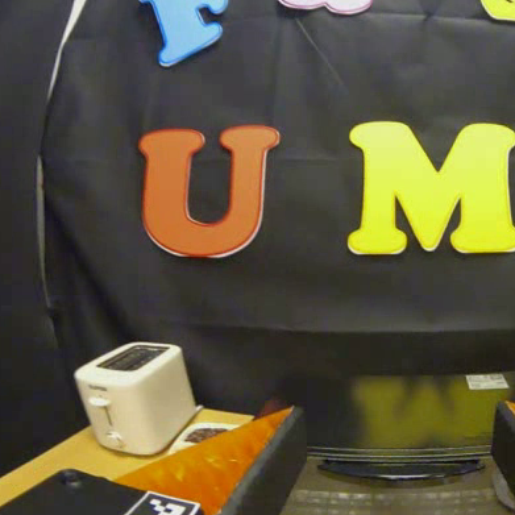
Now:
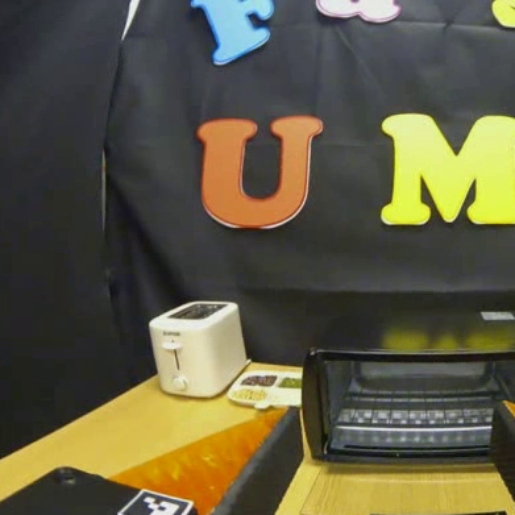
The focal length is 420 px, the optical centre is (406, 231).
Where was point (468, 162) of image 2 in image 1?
[451, 179]
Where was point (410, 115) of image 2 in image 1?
[383, 123]
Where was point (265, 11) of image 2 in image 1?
[218, 4]
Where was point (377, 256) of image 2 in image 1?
[345, 290]
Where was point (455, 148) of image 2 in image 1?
[436, 162]
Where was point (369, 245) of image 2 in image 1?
[336, 277]
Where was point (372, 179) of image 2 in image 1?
[338, 200]
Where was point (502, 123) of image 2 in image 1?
[491, 132]
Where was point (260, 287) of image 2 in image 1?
[211, 325]
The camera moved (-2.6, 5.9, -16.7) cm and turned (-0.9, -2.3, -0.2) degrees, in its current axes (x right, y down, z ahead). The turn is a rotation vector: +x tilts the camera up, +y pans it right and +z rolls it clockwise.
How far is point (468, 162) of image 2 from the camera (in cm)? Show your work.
Match in image 1: (451, 179)
Lens distortion: too large to triangulate
Depth ≈ 103.5 cm
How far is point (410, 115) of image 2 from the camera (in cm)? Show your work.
Match in image 1: (383, 123)
Lens distortion: too large to triangulate
Depth ≈ 105.1 cm
